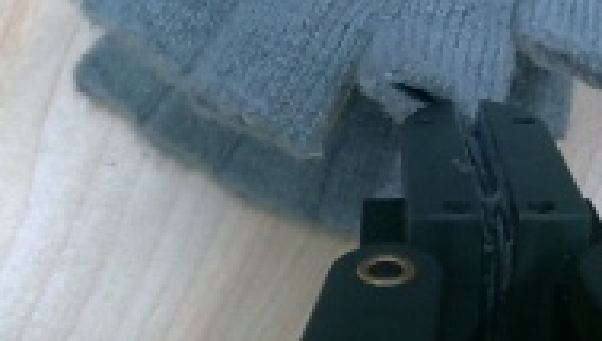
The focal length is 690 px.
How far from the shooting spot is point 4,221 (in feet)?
0.583

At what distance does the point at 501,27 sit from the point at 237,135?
0.247 feet

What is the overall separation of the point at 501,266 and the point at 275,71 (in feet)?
0.173

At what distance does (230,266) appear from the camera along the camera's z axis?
16.9cm

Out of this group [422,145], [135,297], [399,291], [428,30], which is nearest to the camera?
[399,291]

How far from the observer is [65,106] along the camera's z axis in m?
0.184

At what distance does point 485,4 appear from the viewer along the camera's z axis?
0.122 metres

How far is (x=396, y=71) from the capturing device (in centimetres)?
11.2

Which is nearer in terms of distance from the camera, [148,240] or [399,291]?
[399,291]

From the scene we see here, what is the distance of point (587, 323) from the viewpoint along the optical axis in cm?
7.0

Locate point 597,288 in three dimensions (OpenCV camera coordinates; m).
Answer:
(0.031, 0.013, 0.070)

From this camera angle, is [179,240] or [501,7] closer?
[501,7]

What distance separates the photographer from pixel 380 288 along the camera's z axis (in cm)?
7.3

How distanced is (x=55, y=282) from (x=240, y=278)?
1.68 inches

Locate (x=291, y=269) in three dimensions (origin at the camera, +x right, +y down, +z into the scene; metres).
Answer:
(-0.002, 0.024, 0.168)

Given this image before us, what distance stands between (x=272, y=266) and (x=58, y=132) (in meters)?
0.063

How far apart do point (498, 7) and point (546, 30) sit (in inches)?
0.42

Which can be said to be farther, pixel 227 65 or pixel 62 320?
pixel 62 320

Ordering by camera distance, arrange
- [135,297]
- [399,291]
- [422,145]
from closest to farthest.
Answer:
[399,291] < [422,145] < [135,297]

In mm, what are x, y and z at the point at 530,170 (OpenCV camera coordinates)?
(31, 0, 89)

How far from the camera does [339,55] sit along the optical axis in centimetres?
11.9

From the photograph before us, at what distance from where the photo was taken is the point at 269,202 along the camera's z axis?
0.171 m
